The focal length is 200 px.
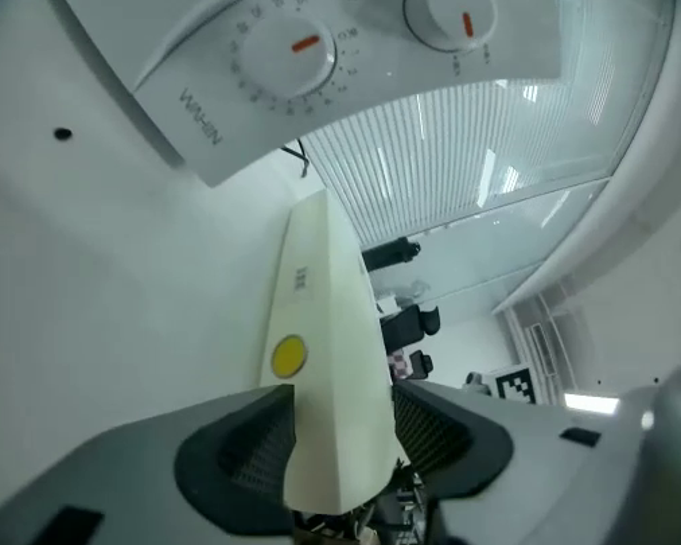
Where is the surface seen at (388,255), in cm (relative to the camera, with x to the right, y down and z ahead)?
(15.3, -5.6, 63.9)

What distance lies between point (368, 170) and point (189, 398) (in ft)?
2.160

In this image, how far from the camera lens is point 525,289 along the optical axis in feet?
7.273

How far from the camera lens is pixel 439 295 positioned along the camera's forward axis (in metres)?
1.664

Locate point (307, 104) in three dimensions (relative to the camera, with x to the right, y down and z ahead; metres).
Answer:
(-0.016, -0.084, 0.085)

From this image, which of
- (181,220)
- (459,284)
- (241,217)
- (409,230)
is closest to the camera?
(181,220)

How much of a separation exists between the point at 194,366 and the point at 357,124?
0.586 meters

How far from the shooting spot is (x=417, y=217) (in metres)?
0.813

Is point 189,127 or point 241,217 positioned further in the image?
point 241,217

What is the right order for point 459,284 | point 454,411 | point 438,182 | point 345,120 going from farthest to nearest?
point 459,284 > point 438,182 > point 345,120 > point 454,411

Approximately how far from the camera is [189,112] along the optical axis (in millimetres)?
74

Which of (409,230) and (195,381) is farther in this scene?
(409,230)

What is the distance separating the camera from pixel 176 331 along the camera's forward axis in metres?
0.085

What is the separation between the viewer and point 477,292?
185.9 centimetres

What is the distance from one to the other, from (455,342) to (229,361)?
13.381 feet

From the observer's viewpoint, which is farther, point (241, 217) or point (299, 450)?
point (241, 217)

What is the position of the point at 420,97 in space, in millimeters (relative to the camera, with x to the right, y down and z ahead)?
(205, -452, 412)

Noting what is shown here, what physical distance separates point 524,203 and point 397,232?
674mm

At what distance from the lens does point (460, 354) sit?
3225 millimetres

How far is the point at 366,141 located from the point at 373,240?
1.486ft

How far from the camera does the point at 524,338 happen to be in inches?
106.04

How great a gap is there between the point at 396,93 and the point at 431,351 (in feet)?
13.200

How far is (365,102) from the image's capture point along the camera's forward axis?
0.086 metres
